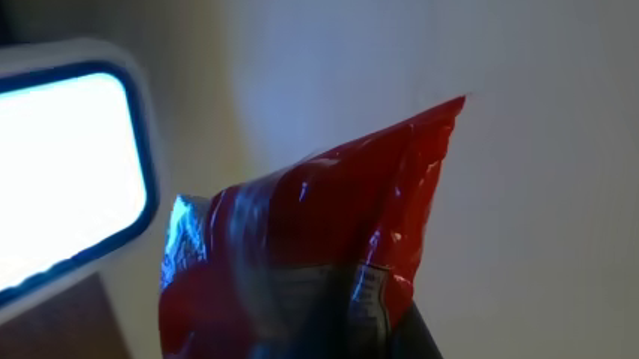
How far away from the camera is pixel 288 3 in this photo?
0.660 ft

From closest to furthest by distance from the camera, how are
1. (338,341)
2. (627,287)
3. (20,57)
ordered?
1. (338,341)
2. (20,57)
3. (627,287)

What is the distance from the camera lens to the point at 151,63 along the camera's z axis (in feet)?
0.77

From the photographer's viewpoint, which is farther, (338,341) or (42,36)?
(42,36)

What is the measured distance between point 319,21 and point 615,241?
0.529ft

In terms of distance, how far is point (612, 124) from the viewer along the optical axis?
0.18 m

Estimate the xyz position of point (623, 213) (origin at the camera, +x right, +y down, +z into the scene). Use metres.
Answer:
(0.131, 0.015, 0.199)

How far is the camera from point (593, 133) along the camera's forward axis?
0.615 feet

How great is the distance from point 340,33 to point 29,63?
112 mm

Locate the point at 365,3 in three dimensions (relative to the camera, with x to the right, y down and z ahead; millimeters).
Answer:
(19, -71, 191)

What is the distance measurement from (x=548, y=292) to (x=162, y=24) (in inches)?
8.68

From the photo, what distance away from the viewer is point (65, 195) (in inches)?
7.14

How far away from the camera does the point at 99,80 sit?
0.18 metres

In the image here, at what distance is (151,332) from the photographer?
33.7 centimetres

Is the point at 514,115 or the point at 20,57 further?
the point at 514,115

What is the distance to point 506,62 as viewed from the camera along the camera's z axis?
0.18 metres

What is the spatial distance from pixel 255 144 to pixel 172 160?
0.162 feet

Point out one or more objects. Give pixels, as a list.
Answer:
- red packet [306, 249]
- lit scanner window [15, 181]
